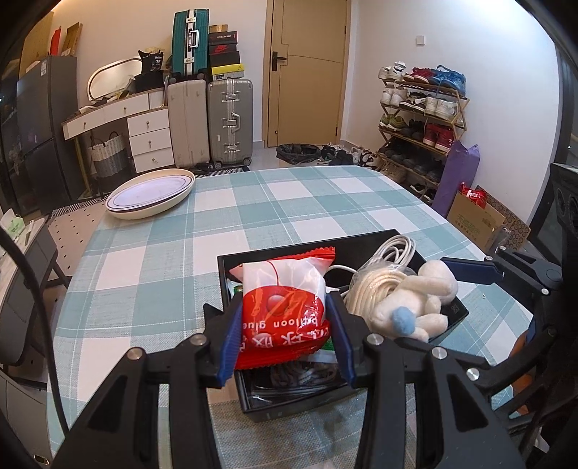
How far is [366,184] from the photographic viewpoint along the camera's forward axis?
0.49 meters

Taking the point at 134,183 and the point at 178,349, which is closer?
the point at 178,349

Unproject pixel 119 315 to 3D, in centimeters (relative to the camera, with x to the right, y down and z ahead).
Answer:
(-18.8, 8.5, 18.5)

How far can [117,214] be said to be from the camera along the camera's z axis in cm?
30.3

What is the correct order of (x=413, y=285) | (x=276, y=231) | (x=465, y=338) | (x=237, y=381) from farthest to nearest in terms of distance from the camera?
(x=276, y=231) > (x=465, y=338) > (x=413, y=285) > (x=237, y=381)

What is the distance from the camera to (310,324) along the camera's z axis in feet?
0.33

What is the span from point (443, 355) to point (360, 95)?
2.55 m

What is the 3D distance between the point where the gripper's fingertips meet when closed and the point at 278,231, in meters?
0.20

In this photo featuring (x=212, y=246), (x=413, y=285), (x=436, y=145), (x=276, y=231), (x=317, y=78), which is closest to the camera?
(x=413, y=285)

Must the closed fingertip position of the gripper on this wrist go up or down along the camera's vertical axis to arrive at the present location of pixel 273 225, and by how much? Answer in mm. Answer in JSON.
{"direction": "up", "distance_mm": 57}

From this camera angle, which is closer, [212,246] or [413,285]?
[413,285]

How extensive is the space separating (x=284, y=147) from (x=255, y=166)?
56.7 centimetres

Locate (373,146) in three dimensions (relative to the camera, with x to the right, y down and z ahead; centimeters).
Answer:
(86.0, -93.7, 197.2)

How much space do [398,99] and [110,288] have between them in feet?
5.77

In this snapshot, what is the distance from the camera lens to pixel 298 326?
3.89 inches

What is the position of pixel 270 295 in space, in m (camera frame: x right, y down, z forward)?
(-0.009, 0.029, 0.111)

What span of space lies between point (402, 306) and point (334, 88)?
2.59 meters

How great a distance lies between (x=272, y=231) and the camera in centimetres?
32.4

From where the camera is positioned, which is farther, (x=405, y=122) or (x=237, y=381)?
(x=405, y=122)

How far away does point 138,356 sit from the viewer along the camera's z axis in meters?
0.06

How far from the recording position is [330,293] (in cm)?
11.5

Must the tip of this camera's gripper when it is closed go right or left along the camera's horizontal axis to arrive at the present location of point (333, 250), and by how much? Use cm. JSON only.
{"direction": "right", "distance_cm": 2.8}

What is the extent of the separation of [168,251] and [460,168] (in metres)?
1.41

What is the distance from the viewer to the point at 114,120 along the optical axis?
1194 millimetres

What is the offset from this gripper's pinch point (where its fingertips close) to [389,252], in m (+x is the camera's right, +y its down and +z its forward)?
(0.095, -0.023, 0.061)

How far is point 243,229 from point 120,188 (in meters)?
0.33

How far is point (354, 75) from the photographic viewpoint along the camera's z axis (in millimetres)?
1881
